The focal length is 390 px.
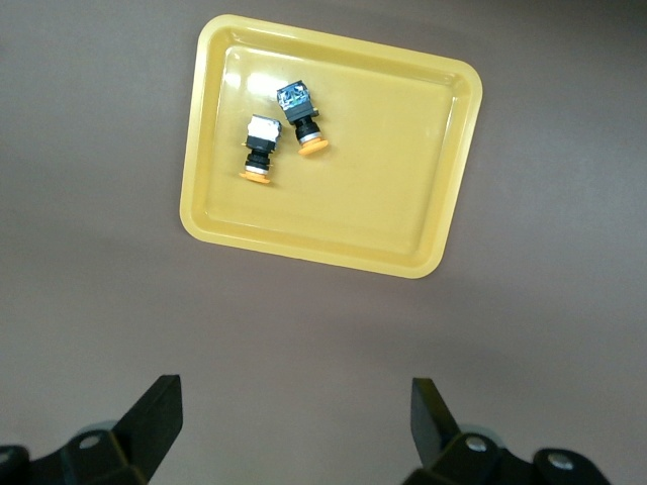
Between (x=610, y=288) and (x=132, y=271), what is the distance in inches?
25.69

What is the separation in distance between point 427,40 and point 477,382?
0.464 m

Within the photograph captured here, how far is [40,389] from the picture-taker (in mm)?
565

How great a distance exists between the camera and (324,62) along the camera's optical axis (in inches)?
18.66

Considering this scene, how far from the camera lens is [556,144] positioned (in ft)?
1.617

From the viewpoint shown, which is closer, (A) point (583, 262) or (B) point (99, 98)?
(B) point (99, 98)

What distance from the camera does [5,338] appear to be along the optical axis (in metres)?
0.549

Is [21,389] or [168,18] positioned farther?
[21,389]

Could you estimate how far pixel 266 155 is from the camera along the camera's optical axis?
0.478 meters

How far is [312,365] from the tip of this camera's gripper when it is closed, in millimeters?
408

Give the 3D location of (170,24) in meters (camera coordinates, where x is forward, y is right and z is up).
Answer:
(0.466, -0.187, 0.264)

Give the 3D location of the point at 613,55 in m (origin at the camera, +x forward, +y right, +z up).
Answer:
(0.471, 0.349, 0.230)

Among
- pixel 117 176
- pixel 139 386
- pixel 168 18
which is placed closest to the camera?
pixel 168 18

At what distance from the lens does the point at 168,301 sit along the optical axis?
0.537m

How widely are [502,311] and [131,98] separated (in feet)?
1.841

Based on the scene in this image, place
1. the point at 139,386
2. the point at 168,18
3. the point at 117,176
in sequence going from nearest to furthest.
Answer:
1. the point at 168,18
2. the point at 117,176
3. the point at 139,386

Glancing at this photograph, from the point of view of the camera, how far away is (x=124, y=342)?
0.550m

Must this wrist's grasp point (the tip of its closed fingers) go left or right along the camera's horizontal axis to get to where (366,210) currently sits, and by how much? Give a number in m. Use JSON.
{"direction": "right", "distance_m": 0.063}

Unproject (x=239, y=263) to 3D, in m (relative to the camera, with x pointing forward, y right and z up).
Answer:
(0.526, -0.117, -0.026)

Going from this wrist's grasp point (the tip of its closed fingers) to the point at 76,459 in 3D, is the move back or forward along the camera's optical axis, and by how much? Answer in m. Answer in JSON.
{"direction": "back", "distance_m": 0.065}

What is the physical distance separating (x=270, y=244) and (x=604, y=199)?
0.438 meters

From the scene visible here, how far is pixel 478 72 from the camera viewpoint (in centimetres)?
47.6

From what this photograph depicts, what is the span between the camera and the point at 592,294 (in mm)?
533

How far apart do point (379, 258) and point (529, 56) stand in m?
0.307

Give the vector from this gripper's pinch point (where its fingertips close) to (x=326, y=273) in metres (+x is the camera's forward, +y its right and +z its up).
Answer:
(0.364, 0.011, 0.020)

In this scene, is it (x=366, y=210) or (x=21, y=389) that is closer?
(x=366, y=210)

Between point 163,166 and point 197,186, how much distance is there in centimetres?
5.8
